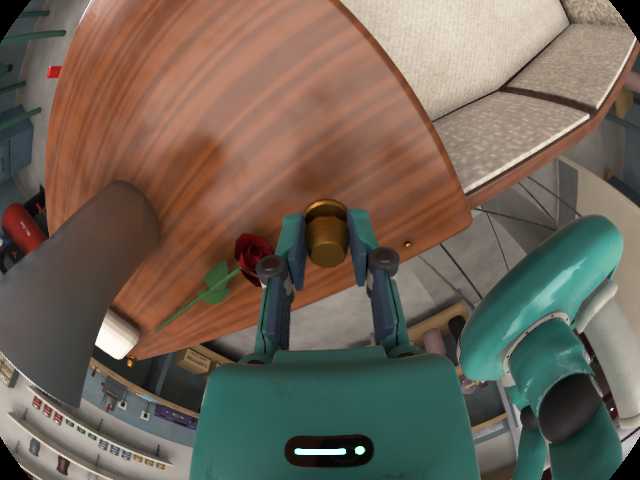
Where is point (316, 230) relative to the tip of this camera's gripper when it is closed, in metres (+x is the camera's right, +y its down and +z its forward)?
(-0.006, -0.005, -0.011)

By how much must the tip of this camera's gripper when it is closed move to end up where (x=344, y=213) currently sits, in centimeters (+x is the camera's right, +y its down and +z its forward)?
(1.1, -1.7, 0.9)

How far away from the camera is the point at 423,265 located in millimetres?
1366

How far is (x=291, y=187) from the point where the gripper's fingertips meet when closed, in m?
0.070

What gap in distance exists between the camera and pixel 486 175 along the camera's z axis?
0.205 m

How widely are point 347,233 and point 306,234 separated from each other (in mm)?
24

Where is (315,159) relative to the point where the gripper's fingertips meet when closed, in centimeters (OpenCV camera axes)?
(-0.8, -6.3, 3.3)

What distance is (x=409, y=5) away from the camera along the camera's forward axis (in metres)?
0.242

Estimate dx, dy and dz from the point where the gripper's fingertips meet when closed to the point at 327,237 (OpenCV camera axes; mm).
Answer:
(0, -1, -16)

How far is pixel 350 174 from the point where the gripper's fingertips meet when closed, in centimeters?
7.0

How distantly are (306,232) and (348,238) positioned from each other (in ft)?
0.081

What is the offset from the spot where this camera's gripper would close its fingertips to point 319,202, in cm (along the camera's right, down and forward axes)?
(-0.5, -2.4, 0.5)

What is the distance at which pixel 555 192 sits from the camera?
984 mm

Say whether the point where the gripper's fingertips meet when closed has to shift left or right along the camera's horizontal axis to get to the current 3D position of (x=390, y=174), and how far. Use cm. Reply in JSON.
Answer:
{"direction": "right", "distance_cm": 5.4}

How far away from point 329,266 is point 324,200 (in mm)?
42

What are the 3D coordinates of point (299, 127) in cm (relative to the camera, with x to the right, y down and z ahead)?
(-1.5, -8.4, 15.4)

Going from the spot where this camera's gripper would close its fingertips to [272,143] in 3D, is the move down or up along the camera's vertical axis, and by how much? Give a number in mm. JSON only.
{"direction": "up", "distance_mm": 75}

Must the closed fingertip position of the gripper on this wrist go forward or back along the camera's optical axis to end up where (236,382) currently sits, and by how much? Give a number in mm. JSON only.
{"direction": "back", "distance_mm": 89}

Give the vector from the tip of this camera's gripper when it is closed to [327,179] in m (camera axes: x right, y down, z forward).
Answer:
(0.002, -0.049, 0.043)

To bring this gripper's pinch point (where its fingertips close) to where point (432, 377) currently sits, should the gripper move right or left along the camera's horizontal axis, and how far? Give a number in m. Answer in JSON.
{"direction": "right", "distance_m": 0.023}
